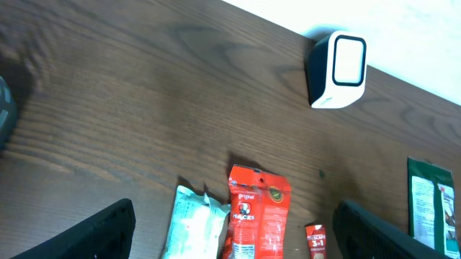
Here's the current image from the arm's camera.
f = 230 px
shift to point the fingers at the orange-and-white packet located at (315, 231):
14.4 centimetres right; 26.1 centimetres down.
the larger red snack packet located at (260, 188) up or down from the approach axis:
Down.
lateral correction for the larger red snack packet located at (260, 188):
4.3 centimetres right.
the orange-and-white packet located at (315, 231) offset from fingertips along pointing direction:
21.2 centimetres.
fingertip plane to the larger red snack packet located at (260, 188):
20.8 centimetres.
